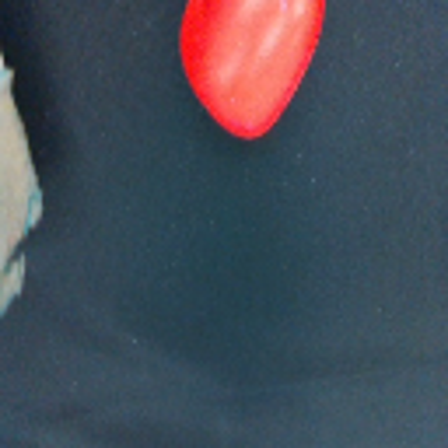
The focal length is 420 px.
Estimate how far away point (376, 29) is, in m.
0.18
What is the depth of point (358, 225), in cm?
21.8
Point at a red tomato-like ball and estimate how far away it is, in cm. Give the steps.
Location: (246, 61)
Endpoints: (187, 70), (302, 70)
Apparent size = 302 - 187 = 115 px
Actual size: about 4.4 cm
Distance = focal length * actual size / apparent size = 420 * 4.4 / 115 = 16.1 cm
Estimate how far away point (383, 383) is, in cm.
25.9
